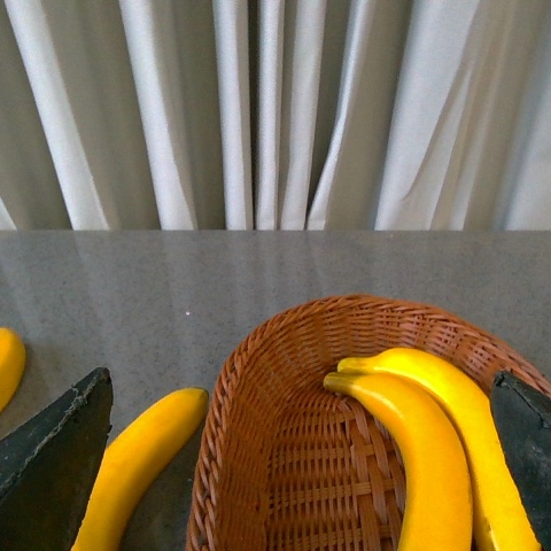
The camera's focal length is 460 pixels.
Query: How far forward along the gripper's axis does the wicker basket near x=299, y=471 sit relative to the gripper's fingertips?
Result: ~137 millimetres
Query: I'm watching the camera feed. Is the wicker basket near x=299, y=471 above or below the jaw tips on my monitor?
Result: Below
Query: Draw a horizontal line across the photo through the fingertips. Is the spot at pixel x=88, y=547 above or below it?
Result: Below
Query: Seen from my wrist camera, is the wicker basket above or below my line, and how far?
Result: Down 210 millimetres
